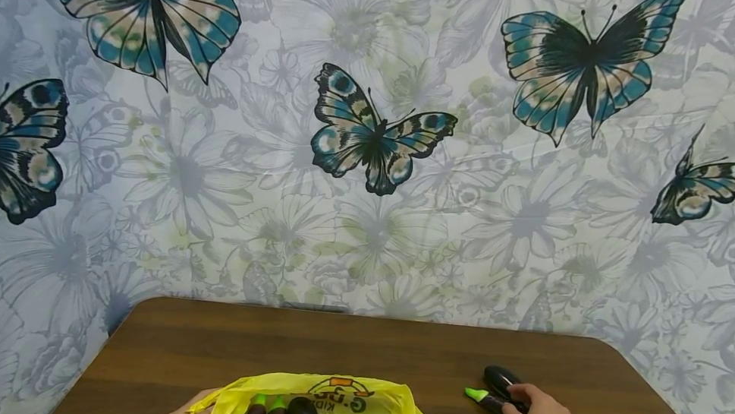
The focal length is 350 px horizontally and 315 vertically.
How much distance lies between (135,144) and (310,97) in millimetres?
293

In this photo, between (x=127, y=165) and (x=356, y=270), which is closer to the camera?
(x=127, y=165)

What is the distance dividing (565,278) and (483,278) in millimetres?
176

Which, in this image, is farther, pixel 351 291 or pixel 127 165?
pixel 351 291

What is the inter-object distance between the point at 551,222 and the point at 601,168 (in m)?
0.122

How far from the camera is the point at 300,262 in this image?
0.687 metres

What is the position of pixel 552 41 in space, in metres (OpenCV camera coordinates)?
(0.249, -0.247, 0.521)

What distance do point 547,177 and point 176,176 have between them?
24.34 inches

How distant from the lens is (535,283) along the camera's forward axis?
723mm

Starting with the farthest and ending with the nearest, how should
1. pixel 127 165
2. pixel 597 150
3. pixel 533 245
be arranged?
pixel 533 245, pixel 597 150, pixel 127 165

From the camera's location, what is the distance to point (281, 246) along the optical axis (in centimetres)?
63.5

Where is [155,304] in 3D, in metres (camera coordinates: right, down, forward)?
(-0.430, 0.219, 0.665)

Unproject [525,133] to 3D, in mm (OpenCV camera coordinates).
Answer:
(240, -123, 573)

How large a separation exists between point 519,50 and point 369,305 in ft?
1.801

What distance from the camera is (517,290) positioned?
0.731m

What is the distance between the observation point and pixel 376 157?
58.1cm

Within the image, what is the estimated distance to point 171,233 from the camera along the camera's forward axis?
61.8cm

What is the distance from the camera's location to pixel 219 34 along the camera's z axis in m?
0.475

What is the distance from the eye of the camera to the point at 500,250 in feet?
2.179

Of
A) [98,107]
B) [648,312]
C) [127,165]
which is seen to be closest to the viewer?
[98,107]

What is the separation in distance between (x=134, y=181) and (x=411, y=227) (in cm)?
49.5

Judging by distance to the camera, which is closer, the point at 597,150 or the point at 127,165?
the point at 127,165

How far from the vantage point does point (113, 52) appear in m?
0.475
